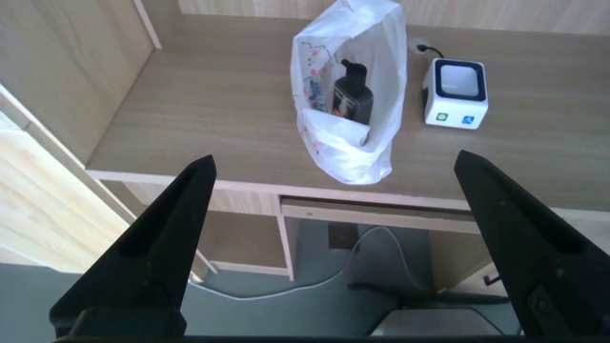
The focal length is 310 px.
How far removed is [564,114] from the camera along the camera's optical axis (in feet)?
1.969

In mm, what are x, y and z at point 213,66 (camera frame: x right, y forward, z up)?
(-192, 682, 244)

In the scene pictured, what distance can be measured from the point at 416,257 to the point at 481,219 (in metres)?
1.158

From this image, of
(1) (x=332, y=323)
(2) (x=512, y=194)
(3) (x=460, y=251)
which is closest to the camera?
(2) (x=512, y=194)

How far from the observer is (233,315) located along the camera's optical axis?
1082 mm

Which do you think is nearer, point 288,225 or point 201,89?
point 201,89

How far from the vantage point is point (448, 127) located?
58.4 centimetres

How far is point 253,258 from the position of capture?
3.520 ft

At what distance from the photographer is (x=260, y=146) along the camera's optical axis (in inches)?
22.00

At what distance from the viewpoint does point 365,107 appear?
1.623 ft

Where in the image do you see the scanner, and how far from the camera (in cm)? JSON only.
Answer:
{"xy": [457, 92], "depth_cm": 55.0}

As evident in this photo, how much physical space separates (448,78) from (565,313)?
0.569 metres

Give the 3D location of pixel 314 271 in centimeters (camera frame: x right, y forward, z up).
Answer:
(4.2, 115.6, -33.1)

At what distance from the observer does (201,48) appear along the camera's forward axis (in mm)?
718

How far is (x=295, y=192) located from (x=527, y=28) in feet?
2.266

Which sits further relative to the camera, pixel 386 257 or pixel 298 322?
pixel 386 257

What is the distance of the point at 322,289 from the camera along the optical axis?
3.680 feet

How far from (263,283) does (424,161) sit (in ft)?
2.611
